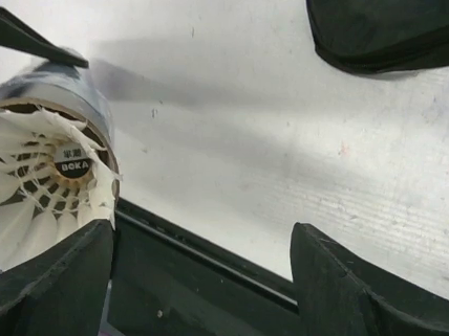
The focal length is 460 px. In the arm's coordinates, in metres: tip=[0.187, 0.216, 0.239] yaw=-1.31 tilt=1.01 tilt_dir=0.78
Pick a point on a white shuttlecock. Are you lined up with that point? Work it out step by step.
White shuttlecock: at (29, 180)
Where the gripper would land, going straight down: (402, 185)
Offset right in the picture ≈ -0.076 m
Offset up in the picture ≈ 0.014 m
Picture right, in the arm's axes = (cos(yaw), sin(yaw)) = (cos(-1.31), sin(-1.31)) = (0.258, -0.966)
Picture up, in the arm's axes = (-sin(yaw), cos(yaw)) = (0.966, 0.258)
Move = offset right * picture right + offset up * picture up = -0.076 * (0.258, -0.966) + 0.014 * (0.966, 0.258) = (-0.006, 0.077) m
New position = tip + move = (0.187, 0.216) + (-0.006, 0.077) = (0.181, 0.293) m
Distance to move = sqrt((-0.006)^2 + 0.077^2) = 0.077 m
Lined up (within 0.02 m)? 0.077 >= 0.02, so no
